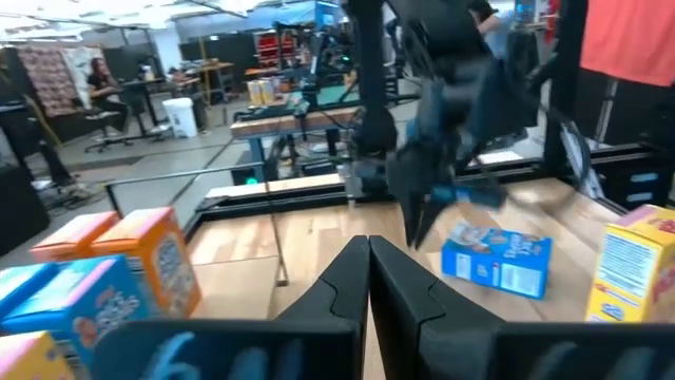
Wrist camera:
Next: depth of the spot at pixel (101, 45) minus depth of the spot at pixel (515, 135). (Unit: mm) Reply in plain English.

The depth gap between the spot at pixel (515, 135) and the farther spot at pixel (101, 45) is 4415 millimeters.

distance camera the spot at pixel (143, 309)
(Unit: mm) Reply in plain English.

Measured from the camera, the spot at pixel (143, 309) is 300 millimeters away.

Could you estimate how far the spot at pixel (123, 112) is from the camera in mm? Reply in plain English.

The camera depth at the spot at pixel (123, 112) is 5117 millimeters.

